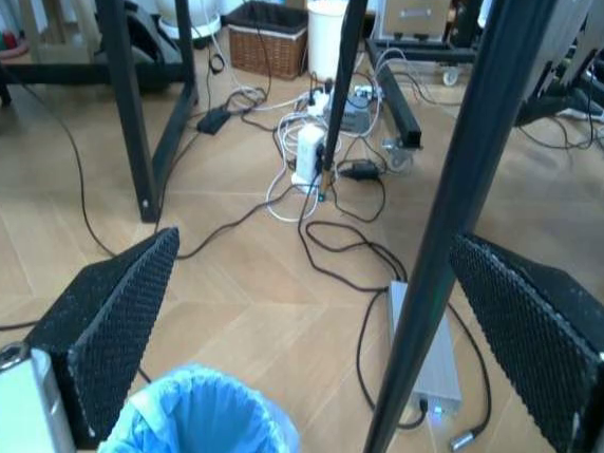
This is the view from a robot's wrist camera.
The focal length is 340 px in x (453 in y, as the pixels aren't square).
The surface at (598, 37) sits deeper in the scene than the surface at (396, 288), by 1.0 feet.
Judging by eye, the surface at (285, 174) is 4.2 feet from the camera.
The camera sees the surface at (244, 69) at a depth of 6.2 feet.
Measured in 3D, the distance from the surface at (598, 37) to the surface at (346, 335) is 3.9 feet.
